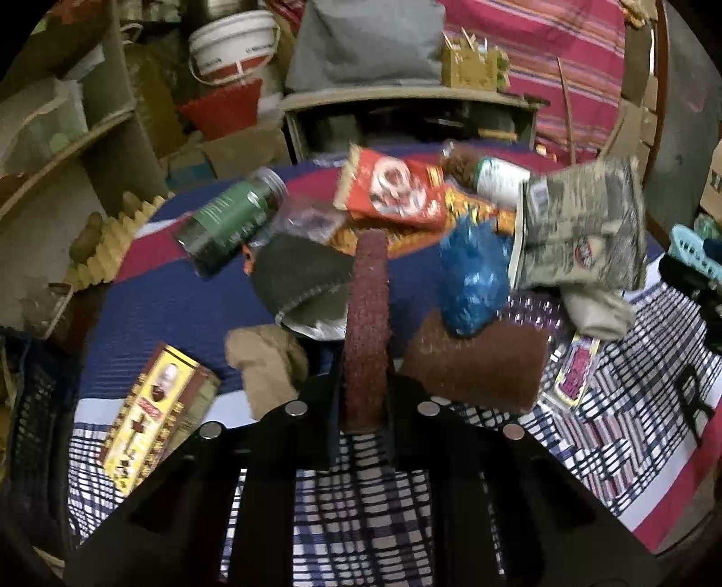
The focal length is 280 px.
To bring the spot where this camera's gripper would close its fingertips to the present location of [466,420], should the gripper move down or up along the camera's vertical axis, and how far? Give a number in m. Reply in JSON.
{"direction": "down", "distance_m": 0.043}

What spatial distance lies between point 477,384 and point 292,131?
2.412ft

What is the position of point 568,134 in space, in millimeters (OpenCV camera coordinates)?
(1070, -790, 978)

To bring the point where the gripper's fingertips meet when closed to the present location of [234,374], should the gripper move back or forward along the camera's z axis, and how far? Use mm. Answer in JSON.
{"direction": "forward", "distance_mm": 47}

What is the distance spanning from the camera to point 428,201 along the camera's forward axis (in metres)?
0.246

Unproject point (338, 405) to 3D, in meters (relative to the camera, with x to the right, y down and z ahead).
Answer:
(-0.007, 0.036, 0.080)

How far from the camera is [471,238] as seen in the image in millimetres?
149

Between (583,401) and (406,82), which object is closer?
(583,401)

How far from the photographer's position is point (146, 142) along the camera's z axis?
1.494 feet

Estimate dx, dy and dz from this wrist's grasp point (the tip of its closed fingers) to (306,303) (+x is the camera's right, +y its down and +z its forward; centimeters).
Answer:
(-2.8, -2.7, 1.2)

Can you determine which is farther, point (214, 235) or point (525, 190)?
point (214, 235)

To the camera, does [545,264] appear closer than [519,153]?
Yes

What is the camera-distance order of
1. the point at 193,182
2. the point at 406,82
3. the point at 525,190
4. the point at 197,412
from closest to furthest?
1. the point at 197,412
2. the point at 525,190
3. the point at 193,182
4. the point at 406,82

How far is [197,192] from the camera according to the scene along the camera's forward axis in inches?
13.96

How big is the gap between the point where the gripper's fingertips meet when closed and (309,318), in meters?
0.036

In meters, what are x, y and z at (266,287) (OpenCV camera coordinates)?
(-0.054, 0.000, 0.155)

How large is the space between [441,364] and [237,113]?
72.1cm

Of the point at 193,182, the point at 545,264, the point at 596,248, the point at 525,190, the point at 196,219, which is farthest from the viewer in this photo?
the point at 193,182

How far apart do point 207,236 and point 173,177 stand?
53.5cm

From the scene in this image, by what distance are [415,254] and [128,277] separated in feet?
1.149

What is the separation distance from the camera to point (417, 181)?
253mm

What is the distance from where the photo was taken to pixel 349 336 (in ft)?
0.326

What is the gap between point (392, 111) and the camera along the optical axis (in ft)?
2.496

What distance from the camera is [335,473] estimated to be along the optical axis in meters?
0.128

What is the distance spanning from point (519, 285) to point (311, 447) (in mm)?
195

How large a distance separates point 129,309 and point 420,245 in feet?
1.040

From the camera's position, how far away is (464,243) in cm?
15.0
